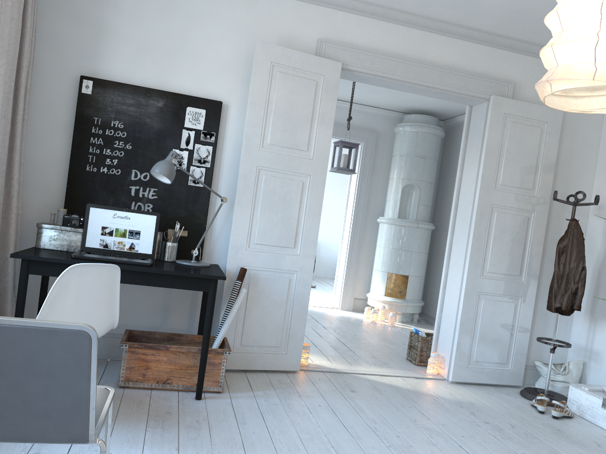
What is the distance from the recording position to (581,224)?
4547mm

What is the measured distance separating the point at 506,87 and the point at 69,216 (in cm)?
343

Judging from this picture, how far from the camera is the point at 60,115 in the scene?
3537 millimetres

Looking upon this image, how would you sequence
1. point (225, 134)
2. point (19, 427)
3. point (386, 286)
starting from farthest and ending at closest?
point (386, 286), point (225, 134), point (19, 427)

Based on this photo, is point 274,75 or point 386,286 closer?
point 274,75

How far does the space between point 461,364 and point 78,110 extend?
11.3 feet

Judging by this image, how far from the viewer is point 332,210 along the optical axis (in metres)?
11.3

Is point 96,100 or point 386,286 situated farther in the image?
point 386,286

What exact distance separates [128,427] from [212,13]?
2782mm

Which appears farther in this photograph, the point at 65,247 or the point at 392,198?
the point at 392,198

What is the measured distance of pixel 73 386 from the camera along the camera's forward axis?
1.42 meters

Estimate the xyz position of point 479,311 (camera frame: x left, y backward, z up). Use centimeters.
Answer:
(-144, -428, -61)

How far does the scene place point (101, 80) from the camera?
3533mm

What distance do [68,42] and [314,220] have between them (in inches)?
81.7

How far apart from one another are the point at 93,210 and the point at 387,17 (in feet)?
8.40

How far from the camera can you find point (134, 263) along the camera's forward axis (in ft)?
9.95

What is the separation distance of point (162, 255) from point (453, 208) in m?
2.52

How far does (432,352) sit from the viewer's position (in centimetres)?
460

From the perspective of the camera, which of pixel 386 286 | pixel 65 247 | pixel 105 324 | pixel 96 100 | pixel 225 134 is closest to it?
pixel 105 324

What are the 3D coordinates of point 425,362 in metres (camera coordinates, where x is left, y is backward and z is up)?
(-1.11, -4.73, -1.13)

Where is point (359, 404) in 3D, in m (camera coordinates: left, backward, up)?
(-0.37, -3.46, -1.10)

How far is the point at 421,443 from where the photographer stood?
295 cm

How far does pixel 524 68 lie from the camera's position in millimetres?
4327
